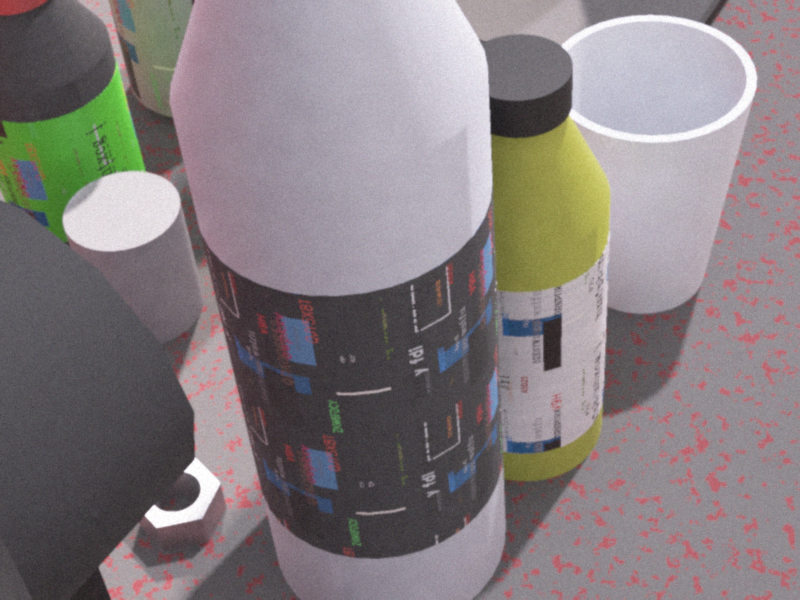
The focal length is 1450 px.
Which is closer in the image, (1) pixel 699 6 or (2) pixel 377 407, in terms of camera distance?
(2) pixel 377 407

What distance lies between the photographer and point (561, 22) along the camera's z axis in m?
0.653

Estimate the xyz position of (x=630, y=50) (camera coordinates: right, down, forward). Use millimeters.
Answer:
(82, -89, 520)

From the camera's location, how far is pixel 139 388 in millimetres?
248

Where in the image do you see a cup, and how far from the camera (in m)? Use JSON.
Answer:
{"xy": [666, 171], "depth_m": 0.477}

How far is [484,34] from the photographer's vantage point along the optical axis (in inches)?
25.61

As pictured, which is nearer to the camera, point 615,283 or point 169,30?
point 615,283

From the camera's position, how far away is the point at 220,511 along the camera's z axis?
48.6cm

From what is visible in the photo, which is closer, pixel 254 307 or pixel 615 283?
pixel 254 307

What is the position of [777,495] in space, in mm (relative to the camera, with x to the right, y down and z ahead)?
(124, 64, 477)

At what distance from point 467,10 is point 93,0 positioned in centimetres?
18.7

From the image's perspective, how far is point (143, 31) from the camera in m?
0.602

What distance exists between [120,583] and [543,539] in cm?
13.8

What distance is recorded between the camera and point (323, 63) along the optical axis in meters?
0.310

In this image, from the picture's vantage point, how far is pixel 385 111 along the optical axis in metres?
0.317

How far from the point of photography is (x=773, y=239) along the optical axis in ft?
1.839

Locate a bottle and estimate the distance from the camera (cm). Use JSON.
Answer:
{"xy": [546, 260], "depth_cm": 41.5}

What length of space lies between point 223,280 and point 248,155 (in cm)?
5.1

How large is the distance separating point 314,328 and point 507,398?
0.396 feet
